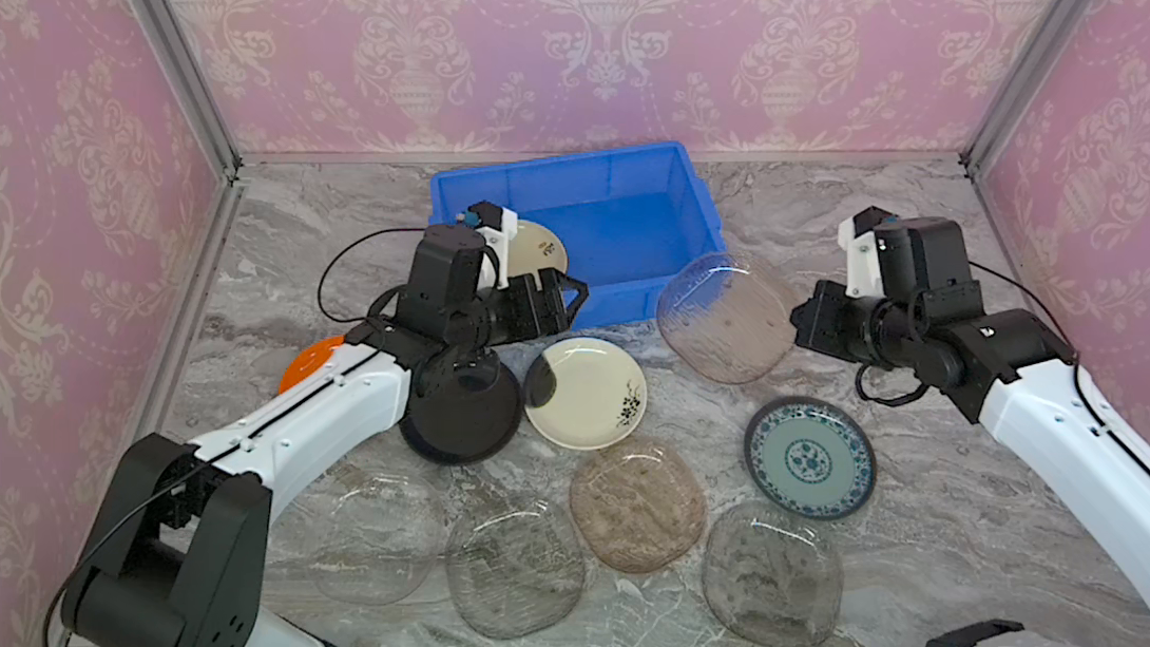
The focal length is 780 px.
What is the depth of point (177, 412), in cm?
97.2
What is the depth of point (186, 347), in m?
1.05
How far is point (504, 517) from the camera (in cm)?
87.9
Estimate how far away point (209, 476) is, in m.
0.48
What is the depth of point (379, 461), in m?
0.93
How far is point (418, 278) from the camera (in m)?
0.69
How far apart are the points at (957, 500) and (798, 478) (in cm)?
17.9
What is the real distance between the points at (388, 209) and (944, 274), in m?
0.79
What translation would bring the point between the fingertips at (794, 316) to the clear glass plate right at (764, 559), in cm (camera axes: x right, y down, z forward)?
-2.8, 26.6, 1.8
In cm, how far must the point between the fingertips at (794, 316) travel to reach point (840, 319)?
10.8
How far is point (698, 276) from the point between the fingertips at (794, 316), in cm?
11.0
